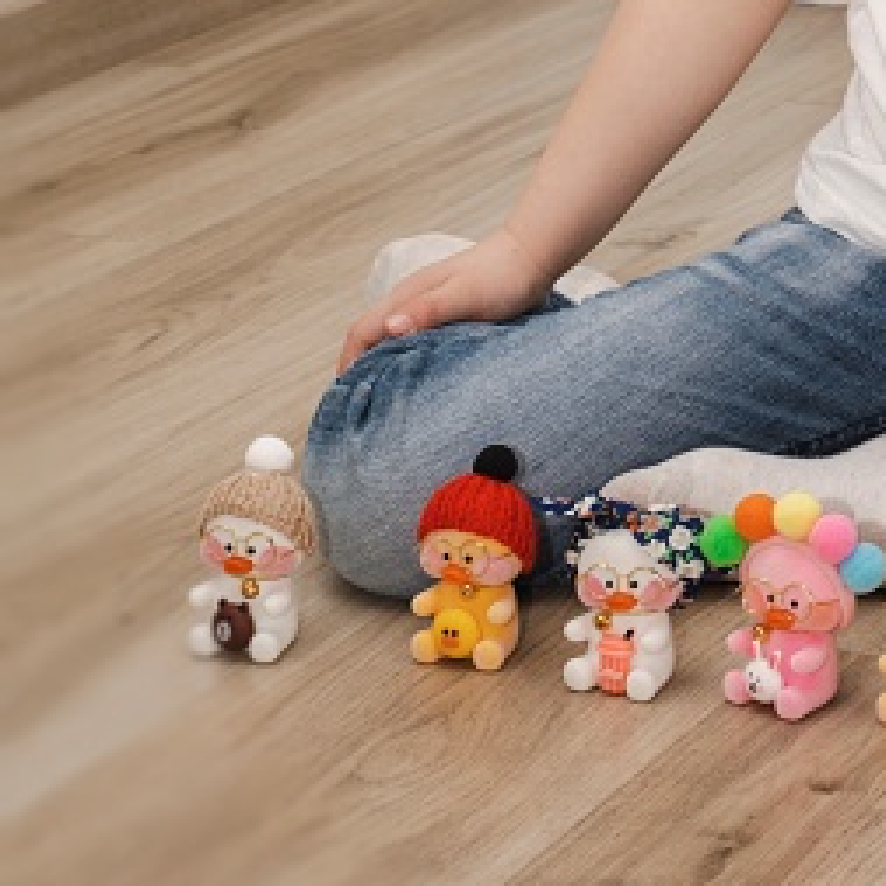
Any idea how far the surface at 288,253 is from the small duck figurine at 253,558?
Answer:
About 0.57 m.
Find the depth of the small duck figurine at 253,558.
Answer:
About 1.81 m.
how far apart the surface at 495,264 and the surface at 877,758
Answer:
About 0.34 m.
